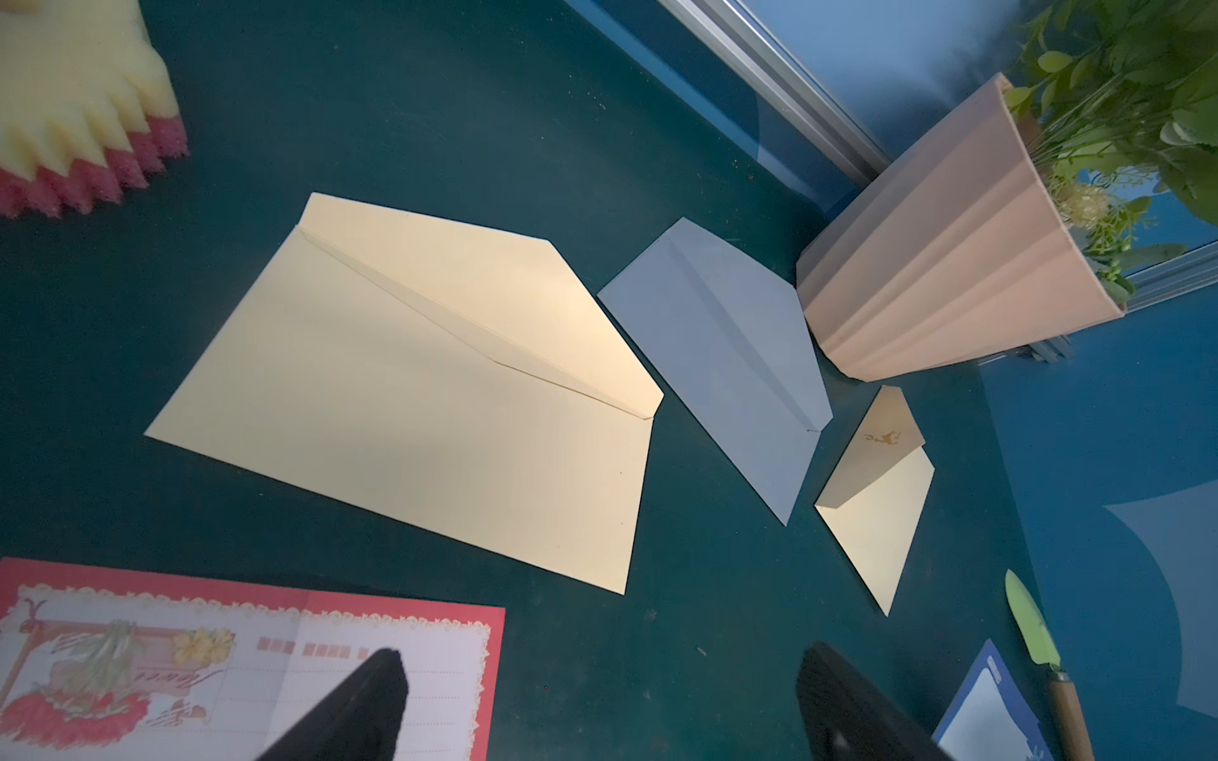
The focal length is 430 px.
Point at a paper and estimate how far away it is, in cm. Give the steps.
Location: (708, 312)
Endpoints: (654, 242), (816, 441)
Size in the image = √((816 − 654)² + (441 − 242)²) = 257 px
Actual size ≈ 21.2 cm
Depth = focal length × actual size / size in the image = 430 × 21.2 / 257 = 35.5 cm
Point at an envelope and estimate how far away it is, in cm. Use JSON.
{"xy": [882, 442], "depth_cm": 39.3}
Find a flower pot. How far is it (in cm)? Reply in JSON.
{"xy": [945, 273], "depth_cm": 31.3}
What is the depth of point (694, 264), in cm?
35.4
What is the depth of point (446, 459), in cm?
20.9
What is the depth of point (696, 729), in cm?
23.9
